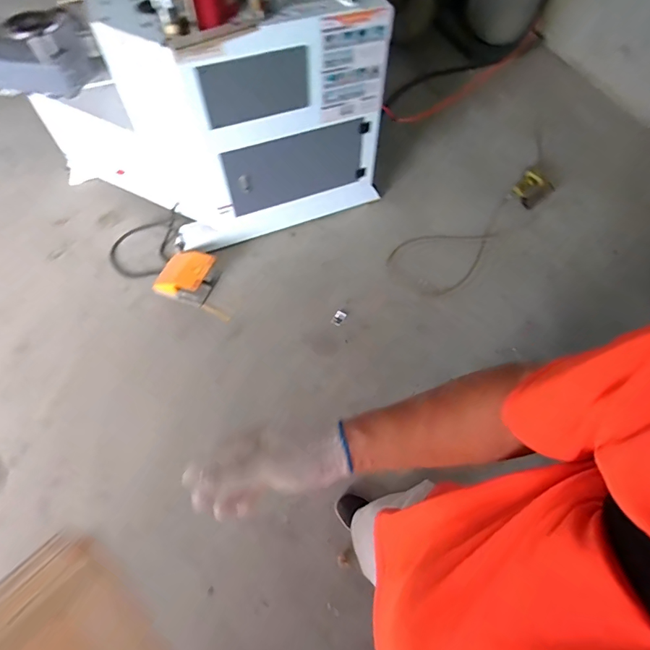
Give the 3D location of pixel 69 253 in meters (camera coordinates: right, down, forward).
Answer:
(-1.150, -0.324, 1.917)

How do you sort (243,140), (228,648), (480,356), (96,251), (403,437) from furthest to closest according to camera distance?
(96,251) → (480,356) → (243,140) → (228,648) → (403,437)

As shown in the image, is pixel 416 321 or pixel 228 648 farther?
pixel 416 321

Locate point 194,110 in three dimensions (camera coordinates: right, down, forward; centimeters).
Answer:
(-42.8, -70.6, 137.0)

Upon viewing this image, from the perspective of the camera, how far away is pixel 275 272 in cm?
177.4

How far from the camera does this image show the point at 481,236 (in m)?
1.94

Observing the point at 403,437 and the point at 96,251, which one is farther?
the point at 96,251

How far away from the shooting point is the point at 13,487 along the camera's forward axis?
1383 millimetres

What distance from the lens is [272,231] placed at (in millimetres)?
1908

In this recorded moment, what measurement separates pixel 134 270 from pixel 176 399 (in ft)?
2.26

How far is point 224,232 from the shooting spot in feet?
6.02

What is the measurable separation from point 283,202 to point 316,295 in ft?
1.50

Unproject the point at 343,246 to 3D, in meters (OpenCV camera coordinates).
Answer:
(0.086, -0.360, 1.905)

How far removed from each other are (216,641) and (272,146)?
161.8 centimetres

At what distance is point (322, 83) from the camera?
1.46 m

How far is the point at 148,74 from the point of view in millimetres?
1317

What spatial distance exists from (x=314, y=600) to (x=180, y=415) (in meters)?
0.73

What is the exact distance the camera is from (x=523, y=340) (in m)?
1.70

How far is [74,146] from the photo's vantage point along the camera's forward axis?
1.86m

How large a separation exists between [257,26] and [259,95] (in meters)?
0.20

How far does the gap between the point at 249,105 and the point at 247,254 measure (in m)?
0.60

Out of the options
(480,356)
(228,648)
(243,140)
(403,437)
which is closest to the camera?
(403,437)

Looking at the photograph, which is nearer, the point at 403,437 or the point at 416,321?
the point at 403,437
